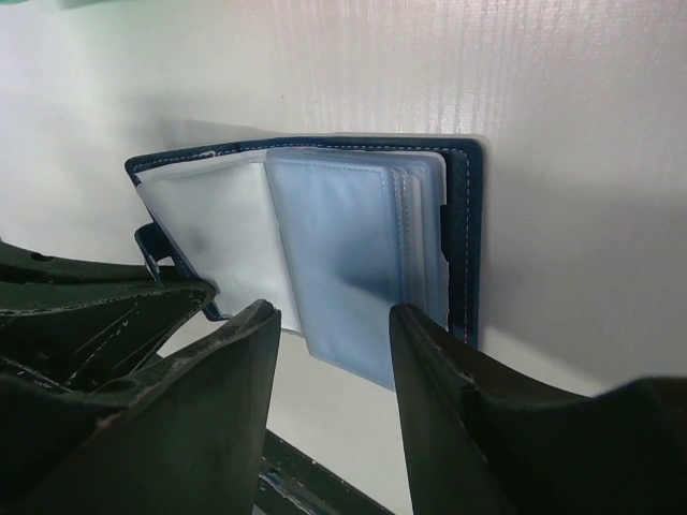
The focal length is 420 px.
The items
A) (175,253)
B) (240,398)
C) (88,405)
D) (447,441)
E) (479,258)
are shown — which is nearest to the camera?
(88,405)

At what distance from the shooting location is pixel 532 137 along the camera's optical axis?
115mm

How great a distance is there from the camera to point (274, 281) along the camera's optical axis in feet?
0.657

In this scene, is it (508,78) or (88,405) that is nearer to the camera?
(88,405)

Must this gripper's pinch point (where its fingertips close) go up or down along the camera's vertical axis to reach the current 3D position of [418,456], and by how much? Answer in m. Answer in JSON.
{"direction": "down", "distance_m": 0.029}

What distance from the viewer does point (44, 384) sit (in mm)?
186

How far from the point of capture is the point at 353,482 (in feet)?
0.863

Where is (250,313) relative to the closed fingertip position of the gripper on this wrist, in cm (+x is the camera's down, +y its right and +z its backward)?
(-0.2, -2.4, 2.6)

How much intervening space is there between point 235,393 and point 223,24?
138 millimetres

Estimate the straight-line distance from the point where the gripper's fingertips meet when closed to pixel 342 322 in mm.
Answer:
33

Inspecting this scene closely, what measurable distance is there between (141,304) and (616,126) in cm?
20.2

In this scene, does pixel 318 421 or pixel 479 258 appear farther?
pixel 318 421

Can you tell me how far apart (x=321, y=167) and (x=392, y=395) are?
11.7 cm

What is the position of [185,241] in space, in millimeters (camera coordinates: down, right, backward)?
(-7, -78, -208)

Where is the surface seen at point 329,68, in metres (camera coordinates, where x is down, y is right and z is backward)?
(-0.063, -0.005, -0.142)

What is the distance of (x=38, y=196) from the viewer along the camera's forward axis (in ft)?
1.261

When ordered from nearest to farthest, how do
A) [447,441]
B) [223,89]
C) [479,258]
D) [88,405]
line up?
[88,405] → [447,441] → [479,258] → [223,89]

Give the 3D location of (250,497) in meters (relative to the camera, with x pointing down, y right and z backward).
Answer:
(0.062, -0.024, -0.108)

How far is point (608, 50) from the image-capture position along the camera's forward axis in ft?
0.321

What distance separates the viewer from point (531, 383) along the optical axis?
0.075 metres

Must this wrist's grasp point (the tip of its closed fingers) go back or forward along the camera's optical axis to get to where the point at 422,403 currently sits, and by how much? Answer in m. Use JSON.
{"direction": "back", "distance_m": 0.053}

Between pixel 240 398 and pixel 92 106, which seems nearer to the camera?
pixel 240 398

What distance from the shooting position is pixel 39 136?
0.317 metres

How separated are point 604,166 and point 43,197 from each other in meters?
0.429

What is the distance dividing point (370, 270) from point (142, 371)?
3.54 inches

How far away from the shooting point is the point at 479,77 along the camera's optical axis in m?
0.116

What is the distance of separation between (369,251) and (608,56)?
0.285ft
